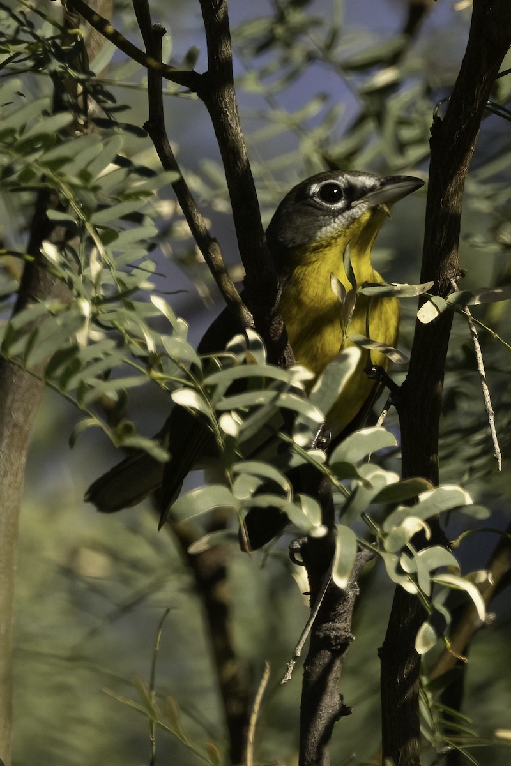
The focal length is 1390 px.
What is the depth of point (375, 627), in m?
0.656
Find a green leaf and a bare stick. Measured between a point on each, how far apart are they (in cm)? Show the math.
Green leaf: at (430, 505), depth ~ 40.2 cm
Bare stick: at (483, 384), depth ~ 44.2 cm
Gap in the image plane ~ 4.1 cm
Depth gap = 44.2 - 40.2 = 4.0 cm
Total distance = sqrt(gap in the image plane**2 + depth gap**2) = sqrt(4.1**2 + 4.0**2) = 5.7 cm
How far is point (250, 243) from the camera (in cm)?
44.3
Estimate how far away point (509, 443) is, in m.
0.574
